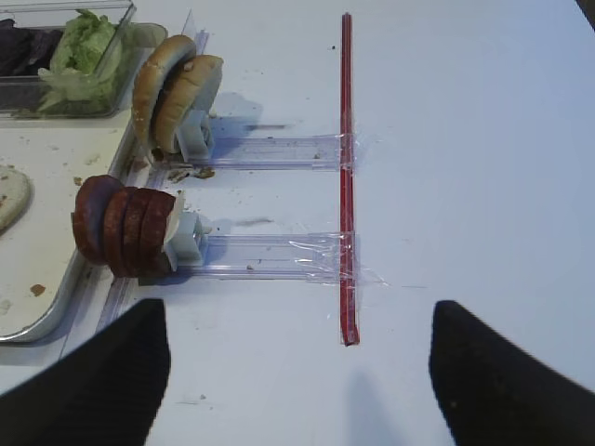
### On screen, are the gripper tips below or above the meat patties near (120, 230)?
below

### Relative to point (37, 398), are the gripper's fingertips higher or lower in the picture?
higher

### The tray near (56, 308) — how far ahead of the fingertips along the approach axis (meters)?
0.160

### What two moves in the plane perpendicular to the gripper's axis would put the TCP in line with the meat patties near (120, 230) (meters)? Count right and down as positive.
(-0.115, 0.047)

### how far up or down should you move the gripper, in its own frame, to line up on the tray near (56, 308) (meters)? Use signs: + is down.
0.098

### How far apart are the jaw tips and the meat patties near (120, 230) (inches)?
8.3

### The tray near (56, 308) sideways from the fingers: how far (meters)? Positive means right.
-0.160

